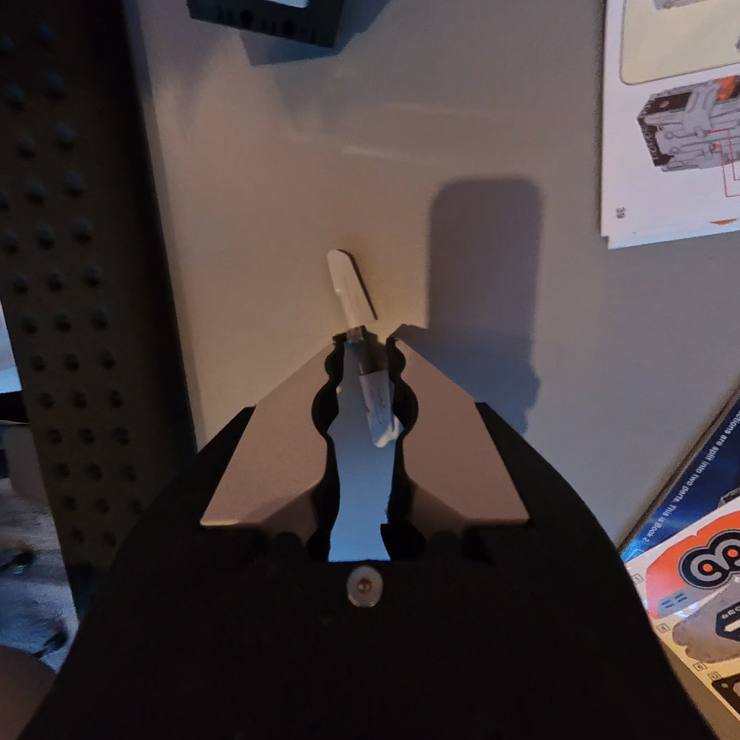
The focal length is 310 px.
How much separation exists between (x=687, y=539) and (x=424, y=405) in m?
0.15

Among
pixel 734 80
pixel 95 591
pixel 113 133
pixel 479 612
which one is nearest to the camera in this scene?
pixel 479 612

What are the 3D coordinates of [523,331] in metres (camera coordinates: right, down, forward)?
(0.072, -0.018, 0.146)

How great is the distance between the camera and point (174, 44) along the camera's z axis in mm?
155

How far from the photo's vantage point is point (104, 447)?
17.6cm

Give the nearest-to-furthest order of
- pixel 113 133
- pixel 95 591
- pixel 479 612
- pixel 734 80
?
pixel 479 612 < pixel 734 80 < pixel 113 133 < pixel 95 591

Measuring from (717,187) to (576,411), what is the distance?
4.05 inches

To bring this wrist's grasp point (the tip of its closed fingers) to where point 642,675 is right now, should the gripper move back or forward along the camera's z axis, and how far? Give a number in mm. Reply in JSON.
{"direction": "back", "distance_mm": 109}

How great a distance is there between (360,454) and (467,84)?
0.593 ft

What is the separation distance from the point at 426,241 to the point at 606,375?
0.10 metres

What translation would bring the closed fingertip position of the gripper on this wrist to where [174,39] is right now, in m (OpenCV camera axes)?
(-0.095, -0.151, 0.001)

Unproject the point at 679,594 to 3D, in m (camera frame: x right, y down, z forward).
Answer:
(0.146, 0.106, 0.147)

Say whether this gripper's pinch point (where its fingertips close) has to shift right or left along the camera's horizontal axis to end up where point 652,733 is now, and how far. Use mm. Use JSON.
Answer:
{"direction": "right", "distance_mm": 35}

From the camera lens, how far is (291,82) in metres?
0.15

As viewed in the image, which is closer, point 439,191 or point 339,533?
point 439,191

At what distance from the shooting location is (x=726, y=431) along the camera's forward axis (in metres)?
0.13

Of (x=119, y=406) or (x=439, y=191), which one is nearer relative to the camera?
(x=439, y=191)

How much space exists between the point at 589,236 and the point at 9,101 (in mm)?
284

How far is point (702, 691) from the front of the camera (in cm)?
15.4

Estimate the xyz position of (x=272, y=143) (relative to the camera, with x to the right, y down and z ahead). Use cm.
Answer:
(-4.8, -11.2, 15.4)

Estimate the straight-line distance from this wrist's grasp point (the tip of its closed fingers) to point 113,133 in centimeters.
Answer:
16.3

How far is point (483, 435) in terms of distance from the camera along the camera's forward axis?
0.275 ft

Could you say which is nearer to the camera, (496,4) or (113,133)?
(496,4)

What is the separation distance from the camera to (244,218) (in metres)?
0.16

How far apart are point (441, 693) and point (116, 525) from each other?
0.723 ft

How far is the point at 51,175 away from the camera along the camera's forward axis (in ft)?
0.51

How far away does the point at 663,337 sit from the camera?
0.443ft
